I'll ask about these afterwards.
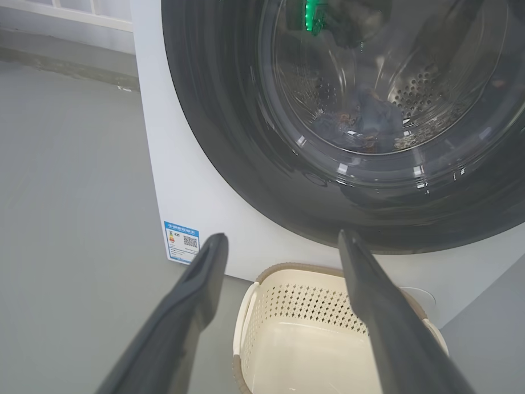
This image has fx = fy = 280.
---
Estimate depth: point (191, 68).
11.9 inches

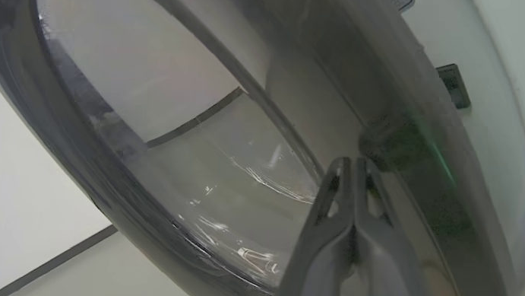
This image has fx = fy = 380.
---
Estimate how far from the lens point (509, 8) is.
3.7 inches

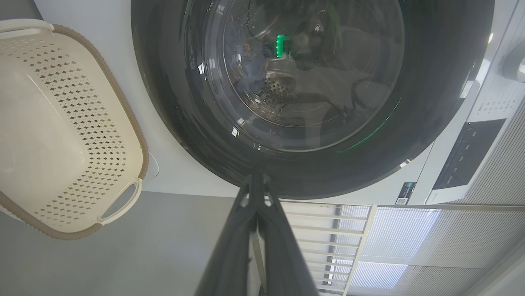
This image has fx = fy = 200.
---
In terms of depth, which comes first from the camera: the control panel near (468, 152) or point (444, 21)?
point (444, 21)

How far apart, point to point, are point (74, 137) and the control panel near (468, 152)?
28.9 inches

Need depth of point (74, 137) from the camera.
15.7 inches

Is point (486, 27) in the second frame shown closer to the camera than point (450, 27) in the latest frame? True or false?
true

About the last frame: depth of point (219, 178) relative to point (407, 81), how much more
7.1 inches

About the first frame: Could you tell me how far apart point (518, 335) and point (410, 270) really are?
14.4 inches

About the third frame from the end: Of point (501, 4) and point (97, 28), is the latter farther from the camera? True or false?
true

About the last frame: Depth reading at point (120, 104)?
14.6 inches

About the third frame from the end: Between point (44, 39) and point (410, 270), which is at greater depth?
point (44, 39)

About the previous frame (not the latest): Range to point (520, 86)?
4.2 inches

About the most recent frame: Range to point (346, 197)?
16.4 inches

